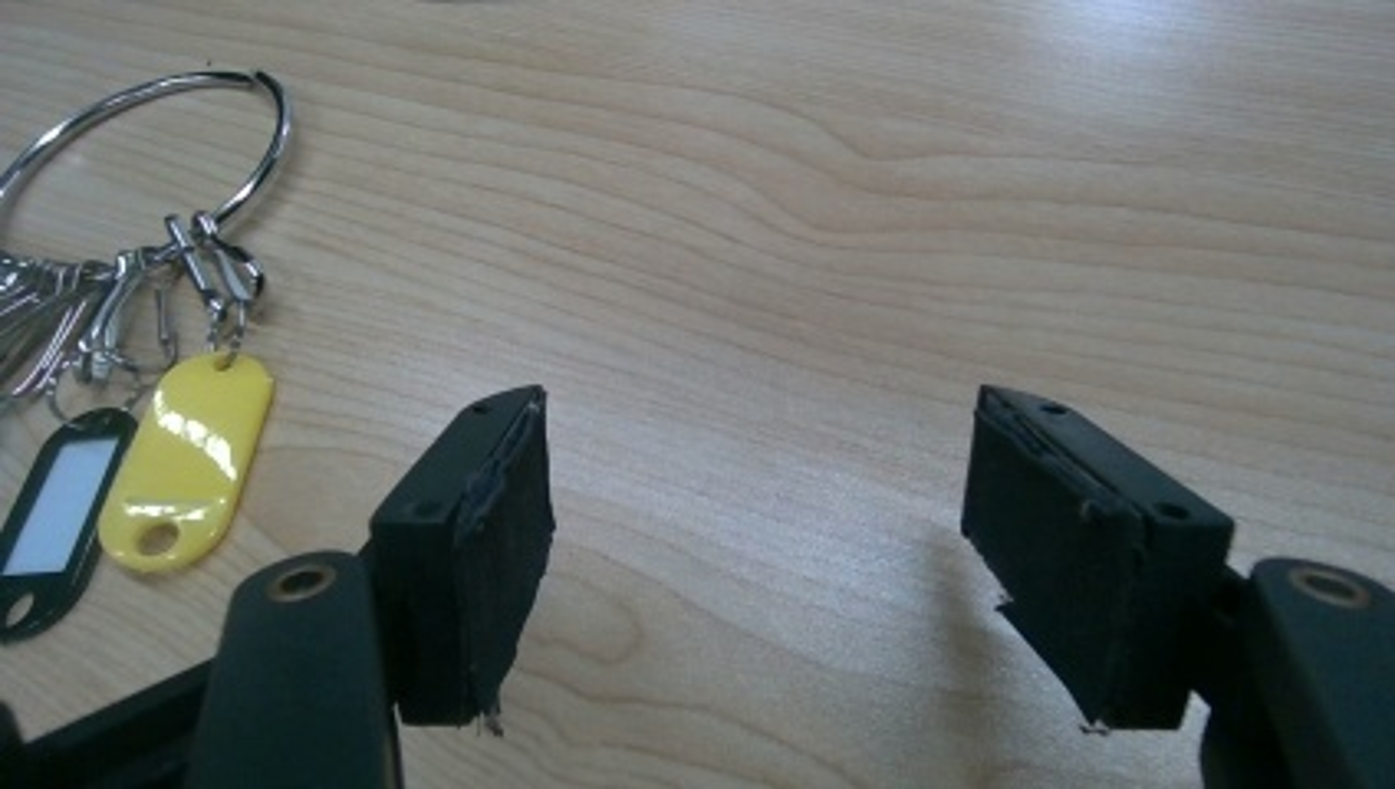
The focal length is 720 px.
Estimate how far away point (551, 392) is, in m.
0.145
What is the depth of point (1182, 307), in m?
0.137
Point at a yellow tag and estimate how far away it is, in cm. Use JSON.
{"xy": [182, 458], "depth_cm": 14.0}
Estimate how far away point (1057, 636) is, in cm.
7.7
